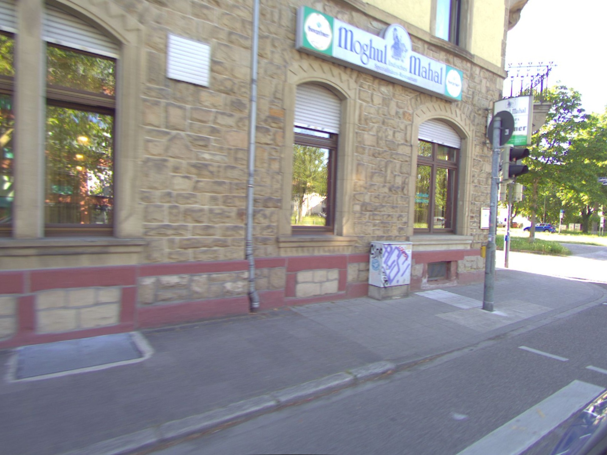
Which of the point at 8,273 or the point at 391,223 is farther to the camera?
the point at 391,223

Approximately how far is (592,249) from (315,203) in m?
20.0

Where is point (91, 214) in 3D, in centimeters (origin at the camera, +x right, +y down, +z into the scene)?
(-274, -17, 479)

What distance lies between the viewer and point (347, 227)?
674 centimetres

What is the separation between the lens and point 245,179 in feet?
17.7

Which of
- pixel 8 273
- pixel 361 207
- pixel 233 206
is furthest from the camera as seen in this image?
pixel 361 207

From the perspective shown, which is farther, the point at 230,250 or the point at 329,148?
the point at 329,148

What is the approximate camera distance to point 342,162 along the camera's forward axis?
22.2ft

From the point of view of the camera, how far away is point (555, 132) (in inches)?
827

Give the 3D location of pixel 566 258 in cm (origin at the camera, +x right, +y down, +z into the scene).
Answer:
(1099, 125, 1607)

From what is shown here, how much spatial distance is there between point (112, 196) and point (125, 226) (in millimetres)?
429

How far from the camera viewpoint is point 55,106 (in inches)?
178

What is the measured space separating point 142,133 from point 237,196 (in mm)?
1461

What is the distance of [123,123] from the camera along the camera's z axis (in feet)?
14.5

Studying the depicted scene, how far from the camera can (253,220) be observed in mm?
5646

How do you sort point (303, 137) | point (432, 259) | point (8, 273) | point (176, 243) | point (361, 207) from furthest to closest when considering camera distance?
point (432, 259) > point (361, 207) > point (303, 137) > point (176, 243) > point (8, 273)

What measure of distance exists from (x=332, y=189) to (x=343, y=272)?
144 centimetres

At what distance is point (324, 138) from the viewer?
6.64m

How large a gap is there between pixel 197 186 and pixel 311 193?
242cm

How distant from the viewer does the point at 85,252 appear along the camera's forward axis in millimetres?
4220

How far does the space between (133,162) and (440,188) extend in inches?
299

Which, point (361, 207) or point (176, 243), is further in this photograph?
point (361, 207)

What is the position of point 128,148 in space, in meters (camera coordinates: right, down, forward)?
(-2.10, -0.92, 4.46)
